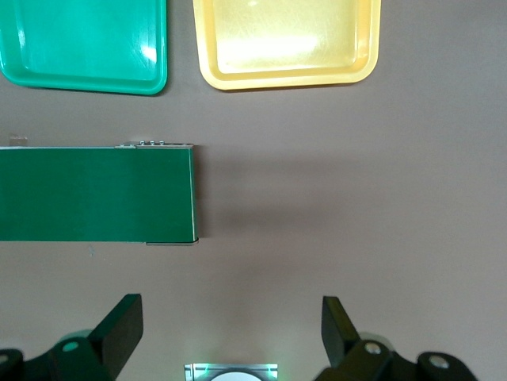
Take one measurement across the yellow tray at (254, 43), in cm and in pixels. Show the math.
Physical size ≈ 26.5 cm
Edge pixels: (198, 44), (378, 44)
Size in the image = 378 − 198 = 180 px
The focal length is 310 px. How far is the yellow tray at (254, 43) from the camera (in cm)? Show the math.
Depth = focal length × physical size ÷ size in the image = 310 × 26.5 ÷ 180 = 45.6 cm
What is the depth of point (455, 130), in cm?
50.3
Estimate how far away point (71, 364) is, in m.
0.10
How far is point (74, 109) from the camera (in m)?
0.50
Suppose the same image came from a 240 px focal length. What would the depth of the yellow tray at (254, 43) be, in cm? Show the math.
Depth = focal length × physical size ÷ size in the image = 240 × 26.5 ÷ 180 = 35.3 cm
